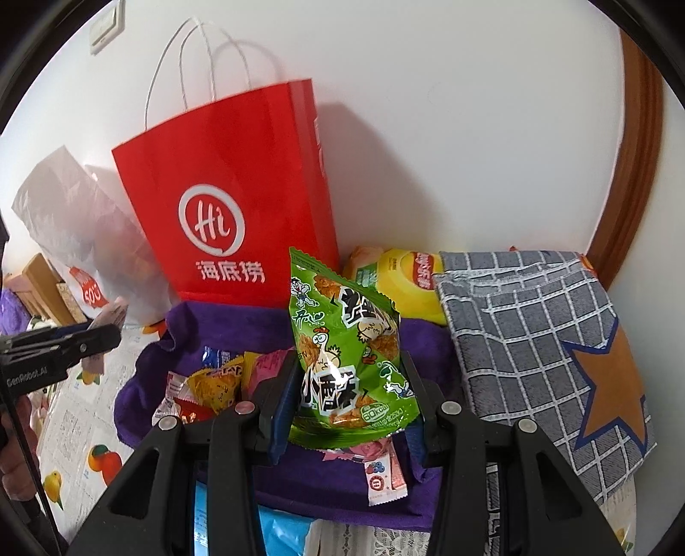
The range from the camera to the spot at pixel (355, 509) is 6 in.
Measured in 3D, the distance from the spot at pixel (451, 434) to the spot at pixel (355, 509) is 7 in.
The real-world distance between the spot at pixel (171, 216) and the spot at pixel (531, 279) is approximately 17 in.
